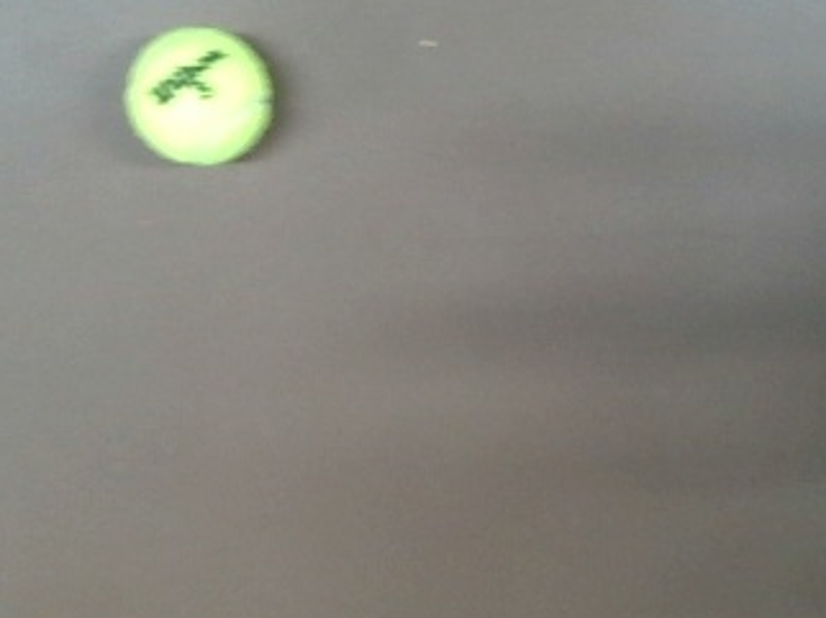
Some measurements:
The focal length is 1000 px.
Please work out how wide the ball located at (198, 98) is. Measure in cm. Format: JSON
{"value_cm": 7.6}
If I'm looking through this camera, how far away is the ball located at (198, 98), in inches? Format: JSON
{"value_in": 18.8}
